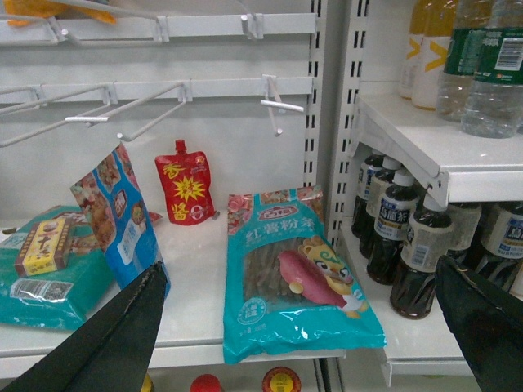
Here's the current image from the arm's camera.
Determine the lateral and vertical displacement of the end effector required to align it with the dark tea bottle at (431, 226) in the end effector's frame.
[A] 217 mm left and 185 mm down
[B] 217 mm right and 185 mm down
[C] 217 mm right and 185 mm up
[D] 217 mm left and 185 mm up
B
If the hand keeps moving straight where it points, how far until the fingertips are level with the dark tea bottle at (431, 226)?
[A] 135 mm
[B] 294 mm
B
